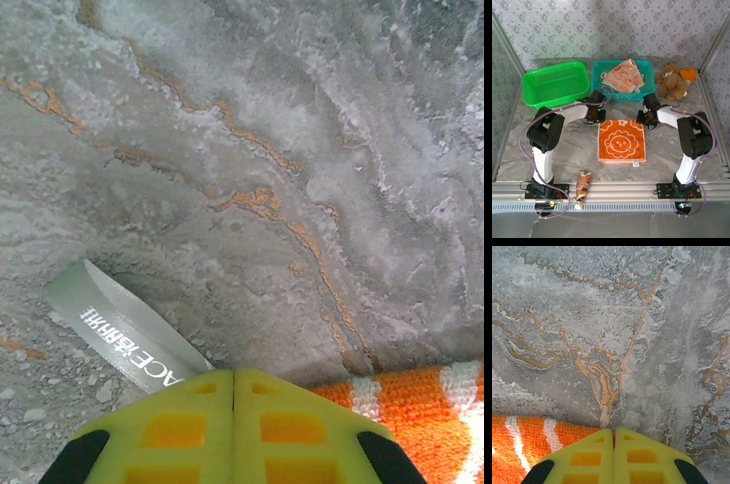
The range from the camera to the veined counter at [323, 111] is 90 millimeters.
The range from the camera to the surface at [268, 164] is 89 millimeters.
The range from the camera to the surface at [470, 382] is 106 millimeters.
